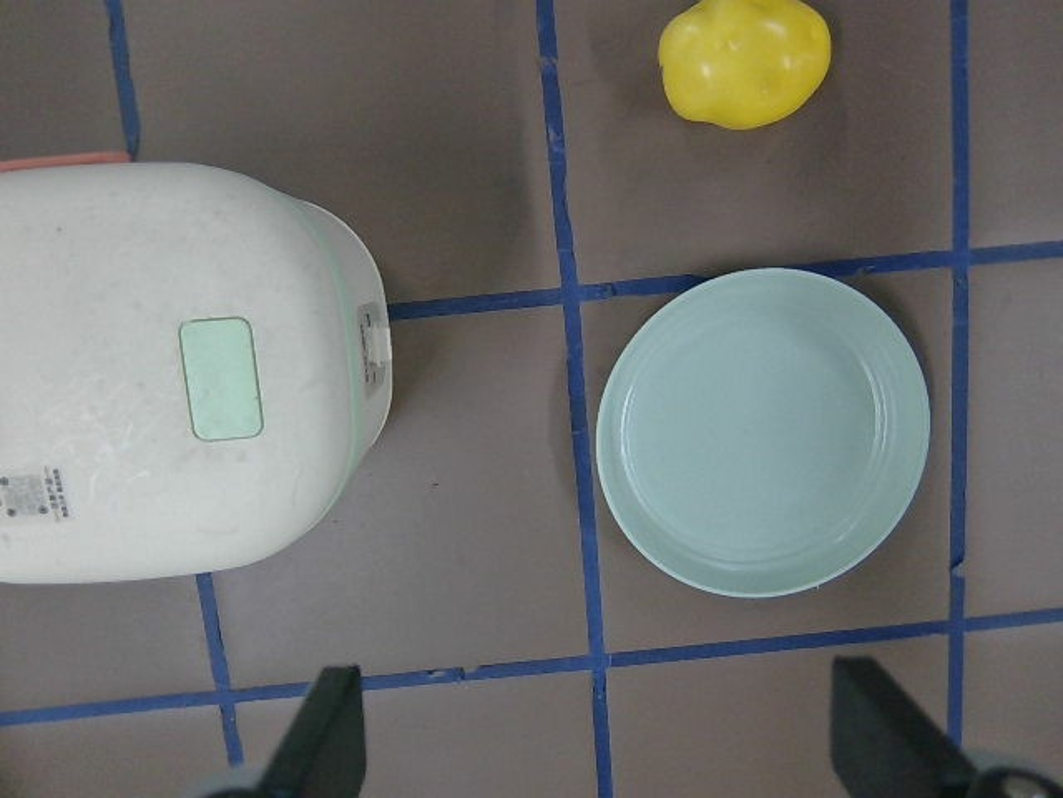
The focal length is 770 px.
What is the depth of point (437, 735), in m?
0.516
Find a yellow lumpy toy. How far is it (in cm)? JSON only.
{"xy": [744, 59], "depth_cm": 40.2}
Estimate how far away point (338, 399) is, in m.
0.304
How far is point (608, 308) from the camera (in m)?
0.470
